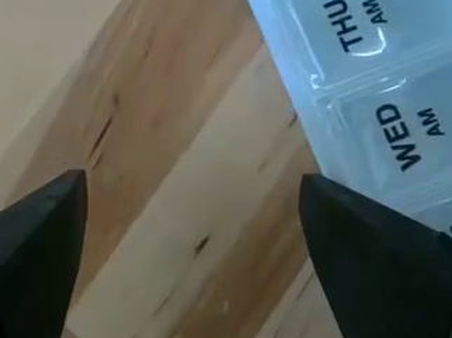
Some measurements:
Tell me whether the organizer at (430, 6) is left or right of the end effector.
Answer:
Right
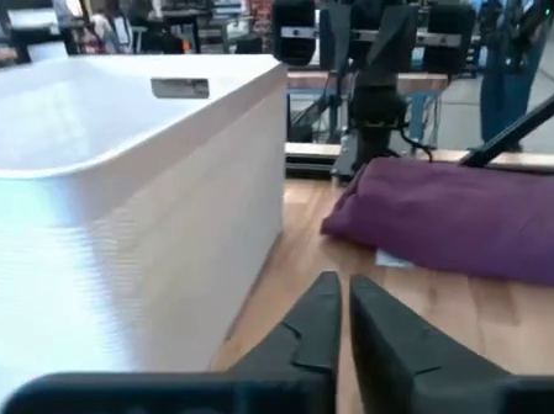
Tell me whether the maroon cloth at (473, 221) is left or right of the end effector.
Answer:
Right
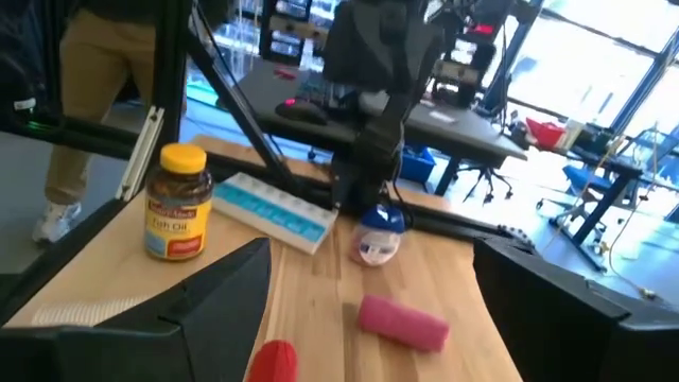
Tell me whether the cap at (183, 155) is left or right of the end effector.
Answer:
Left
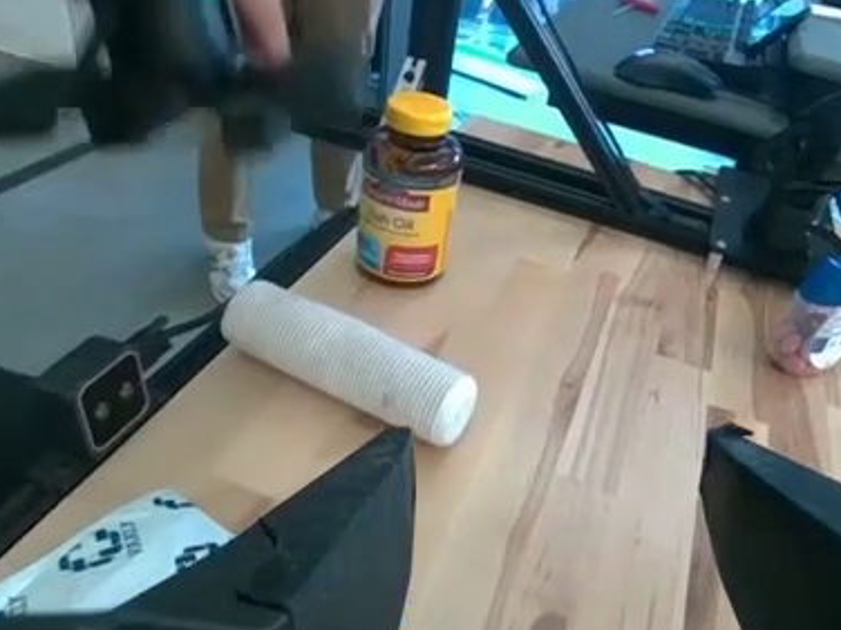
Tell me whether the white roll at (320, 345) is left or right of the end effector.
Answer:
Left
